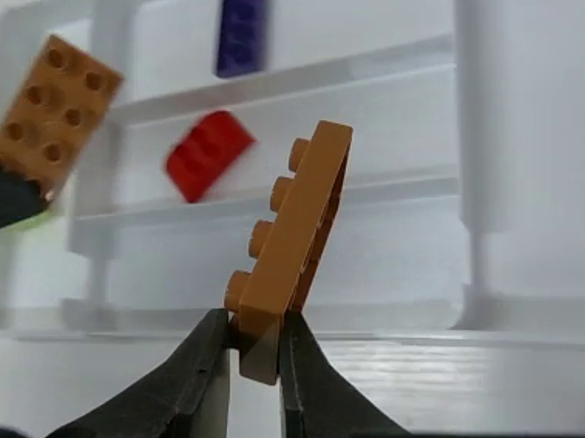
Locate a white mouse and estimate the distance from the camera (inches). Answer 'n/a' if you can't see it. n/a
how far away is point (531, 30) from the camera in this shot
Answer in a sentence. I'd estimate 13.6in.
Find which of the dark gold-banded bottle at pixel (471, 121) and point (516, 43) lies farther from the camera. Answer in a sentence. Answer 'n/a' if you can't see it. n/a
How far away does the red brick at pixel (209, 153) sit from the point where this was shot? Answer in a sentence. Answer 'n/a' if you can't see it. The depth is 15.9in.
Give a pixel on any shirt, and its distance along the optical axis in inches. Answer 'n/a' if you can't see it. n/a
Guess how far point (409, 341) is from the lens. Tell me briefly. 13.1in or so.
